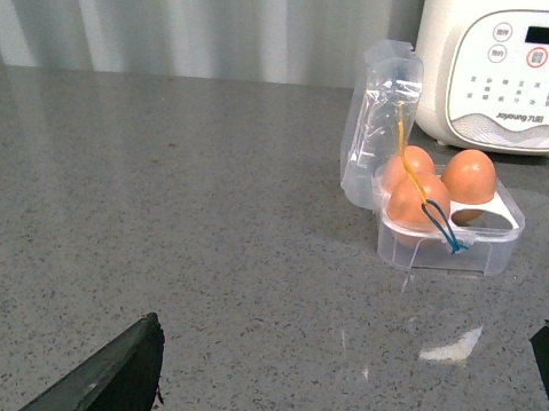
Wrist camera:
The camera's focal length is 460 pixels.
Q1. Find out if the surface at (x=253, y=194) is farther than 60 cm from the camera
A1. no

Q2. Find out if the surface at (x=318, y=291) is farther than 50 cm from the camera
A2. no

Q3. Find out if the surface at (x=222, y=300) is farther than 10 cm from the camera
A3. yes

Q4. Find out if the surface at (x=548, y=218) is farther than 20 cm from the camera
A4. yes

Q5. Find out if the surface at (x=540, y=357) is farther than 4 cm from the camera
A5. yes

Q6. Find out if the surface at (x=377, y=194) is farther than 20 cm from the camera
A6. yes

